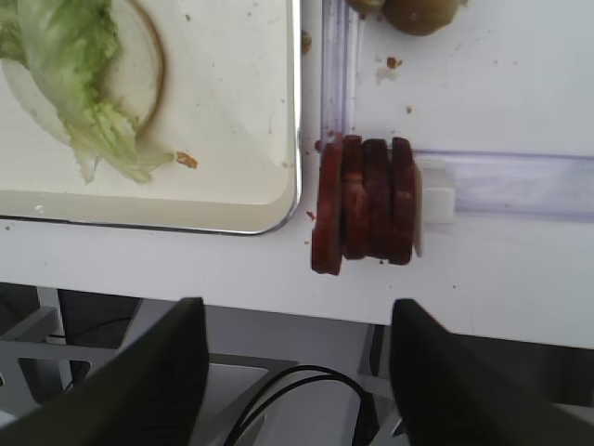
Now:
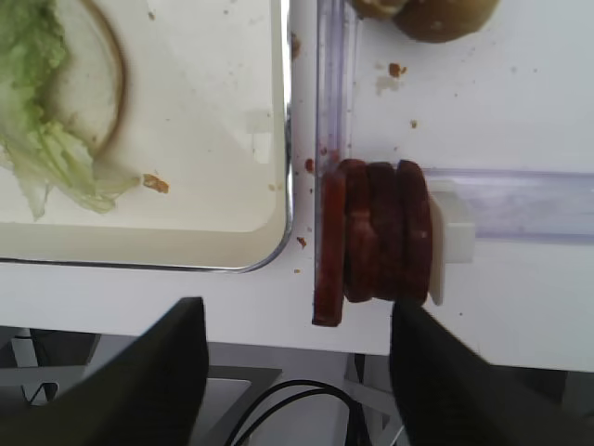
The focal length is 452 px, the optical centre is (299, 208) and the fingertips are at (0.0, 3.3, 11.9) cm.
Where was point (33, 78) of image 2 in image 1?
[91, 64]
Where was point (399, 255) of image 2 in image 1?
[387, 213]
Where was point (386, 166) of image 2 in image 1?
[381, 142]
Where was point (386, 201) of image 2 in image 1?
[377, 167]
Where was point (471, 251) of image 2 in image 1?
[452, 215]
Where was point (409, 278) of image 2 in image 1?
[396, 233]
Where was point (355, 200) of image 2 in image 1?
[350, 165]
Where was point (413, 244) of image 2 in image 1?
[398, 203]
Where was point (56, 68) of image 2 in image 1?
[109, 58]
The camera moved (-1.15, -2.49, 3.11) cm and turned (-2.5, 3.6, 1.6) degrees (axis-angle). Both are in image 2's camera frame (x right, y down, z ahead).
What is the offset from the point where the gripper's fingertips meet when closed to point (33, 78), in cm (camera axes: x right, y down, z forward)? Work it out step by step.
Match in image 1: (91, 64)
Lens distortion: small
Without the rotation = (91, 64) rotated by (2.5, -3.6, -1.6) degrees = (48, 43)
Shift in y = 43 - 78 = -35 px
Pixels from centre = 43 - 208 = -165 px
Depth = (focal length * move down - pixels from centre * move ahead) / shift = (452 * (-2.49) - (-165) * 3.11) / (-35) = (-1125.48 - (-513.15)) / (-35) = -612.33 / (-35) = 17.5 cm
Right of the camera ~ -10.1 cm
Down from the camera ~ -5.0 cm
Offset = (right, down, depth) - fingertips = (-10.1, -5.0, 17.5) - (0.0, 3.3, 11.9) = (-10.1, -8.3, 5.6) cm
Between the fingers? no
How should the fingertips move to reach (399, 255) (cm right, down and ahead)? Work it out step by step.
Match in image 1: (387, 213)
Lens distortion: small
Without the rotation = (387, 213) rotated by (2.5, -3.6, -1.6) degrees = (358, 191)
Shift in y = 191 - 255 = -64 px
Pixels from centre = 191 - 208 = -17 px
Depth = (focal length * move down - pixels from centre * move ahead) / shift = (452 * (-2.49) - (-17) * 3.11) / (-64) = (-1125.48 - (-52.87)) / (-64) = -1072.61 / (-64) = 16.8 cm
Right of the camera = (x - centre x) * depth / focal length = (399 - 299) * 16.8 / 452 = 3.7 cm
Down from the camera = (y - centre y) * depth / focal length = (255 - 208) * 16.8 / 452 = 1.7 cm
Offset = (right, down, depth) - fingertips = (3.7, 1.7, 16.8) - (0.0, 3.3, 11.9) = (3.7, -1.6, 4.9) cm
Between the fingers? no
